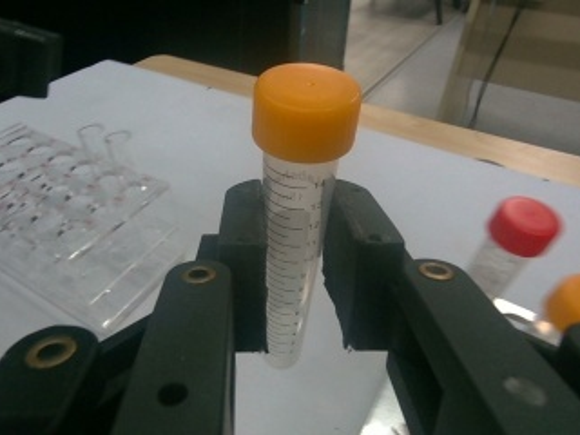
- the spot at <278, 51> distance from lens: 59.7 in.
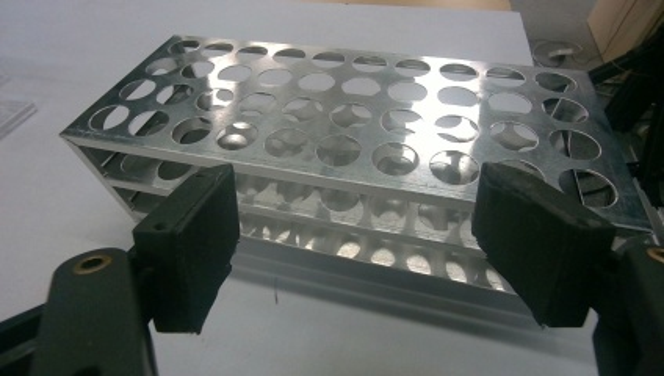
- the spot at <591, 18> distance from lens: 70.7 in.
